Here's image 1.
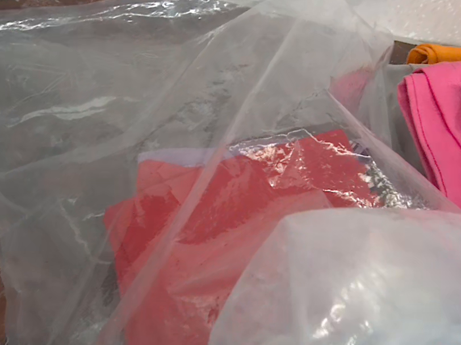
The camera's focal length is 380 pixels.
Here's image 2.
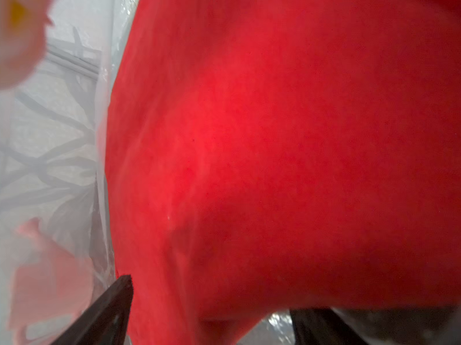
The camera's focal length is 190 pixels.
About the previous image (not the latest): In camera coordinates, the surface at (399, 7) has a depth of 53.7 centimetres.
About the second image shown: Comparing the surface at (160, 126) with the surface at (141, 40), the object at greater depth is the surface at (141, 40).
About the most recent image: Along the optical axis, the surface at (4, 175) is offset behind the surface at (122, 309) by 29.4 centimetres.
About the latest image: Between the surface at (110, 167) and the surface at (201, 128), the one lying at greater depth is the surface at (110, 167).
